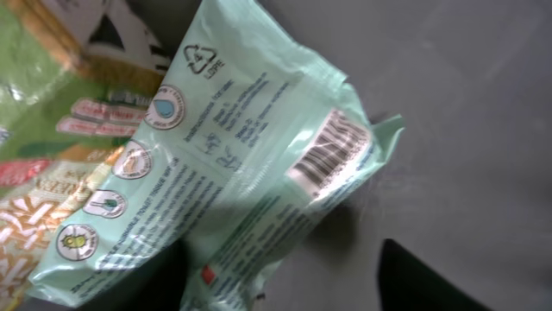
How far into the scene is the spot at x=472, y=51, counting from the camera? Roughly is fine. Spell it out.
Eleven centimetres.
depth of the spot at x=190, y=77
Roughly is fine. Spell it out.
Eight centimetres.
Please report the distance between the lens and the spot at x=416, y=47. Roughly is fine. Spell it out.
Eleven centimetres.
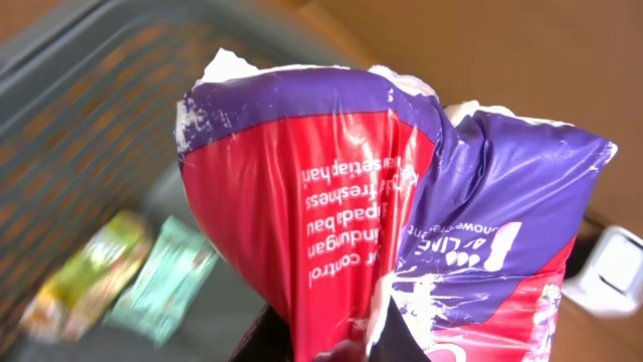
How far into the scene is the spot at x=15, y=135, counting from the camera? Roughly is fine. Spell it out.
Twenty-three centimetres.
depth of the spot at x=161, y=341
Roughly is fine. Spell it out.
Thirty-eight centimetres.
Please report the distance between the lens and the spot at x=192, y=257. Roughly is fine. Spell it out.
Forty centimetres.
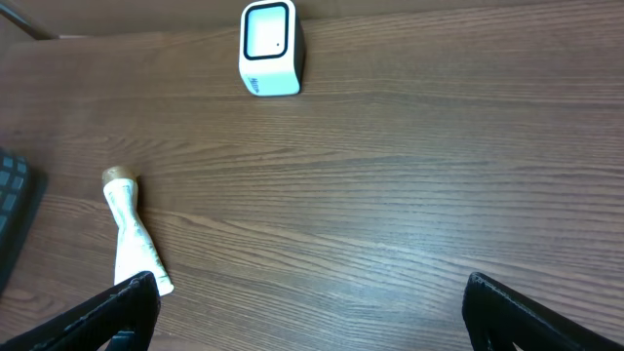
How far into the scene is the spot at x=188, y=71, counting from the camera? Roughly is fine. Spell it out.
Sixty centimetres.
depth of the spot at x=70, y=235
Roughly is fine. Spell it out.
Fifty-three centimetres.
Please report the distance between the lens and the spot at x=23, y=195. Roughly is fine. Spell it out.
Fifty-seven centimetres.
